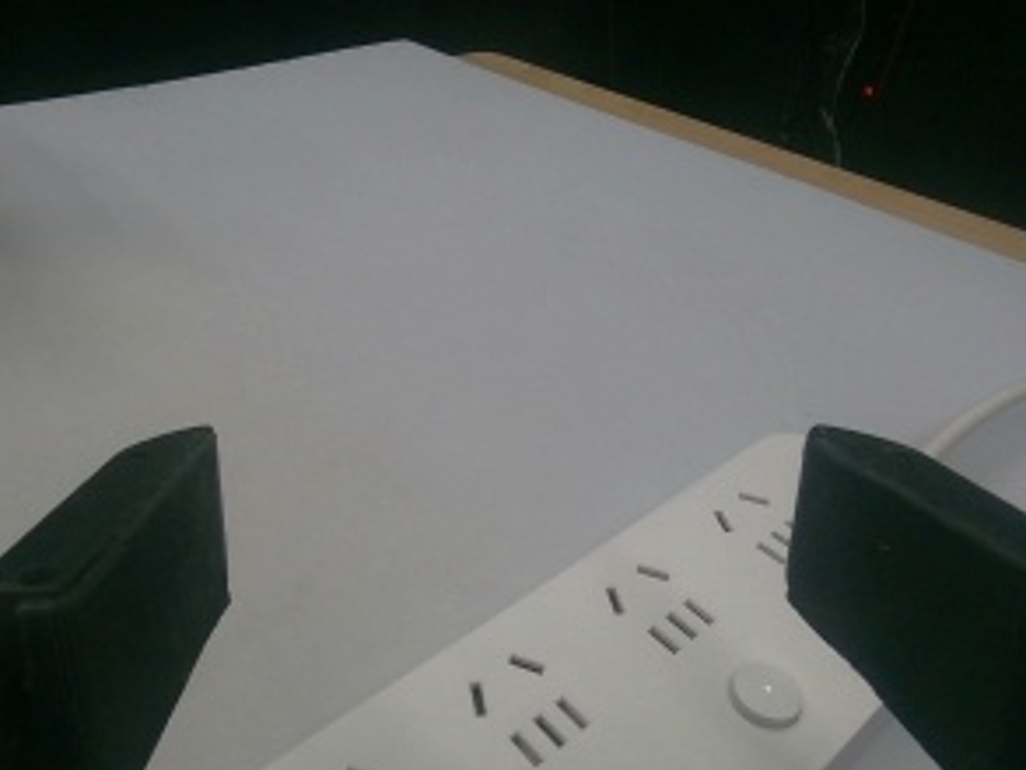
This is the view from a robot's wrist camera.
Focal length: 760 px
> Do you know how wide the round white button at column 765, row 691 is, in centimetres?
1.5cm
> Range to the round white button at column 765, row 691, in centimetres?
15.9cm
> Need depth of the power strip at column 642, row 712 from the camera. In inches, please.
6.2in
